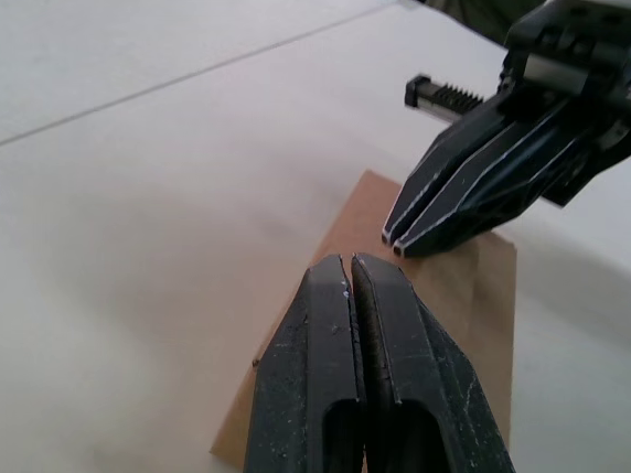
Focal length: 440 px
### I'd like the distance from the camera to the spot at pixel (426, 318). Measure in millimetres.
About 71 mm.

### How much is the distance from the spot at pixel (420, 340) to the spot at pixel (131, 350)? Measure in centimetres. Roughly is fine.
About 13 cm.

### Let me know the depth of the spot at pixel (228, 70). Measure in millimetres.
About 340 mm.

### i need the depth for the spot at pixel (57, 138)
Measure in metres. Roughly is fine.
About 0.23 m.

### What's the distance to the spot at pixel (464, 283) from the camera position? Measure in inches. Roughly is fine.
About 5 in.

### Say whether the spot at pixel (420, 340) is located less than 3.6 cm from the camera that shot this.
Nope.

